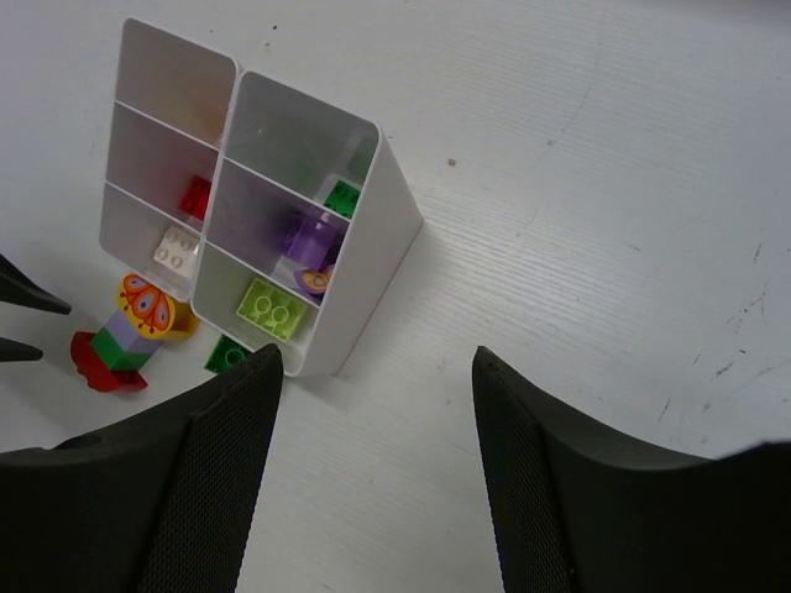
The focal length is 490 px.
<question>In the direction the gripper is pointing, would moving 5 inches take the fingertips beyond the red lego at pixel x=193, y=199? Reply YES or NO.</question>
<answer>NO</answer>
<question>For avoiding the red lego at pixel x=193, y=199, which lateral direction is correct for the gripper?</question>
<answer>right</answer>
<question>moving the gripper right: does that increase its distance from the white brick at pixel x=173, y=251? Reply YES or NO.</question>
<answer>YES</answer>
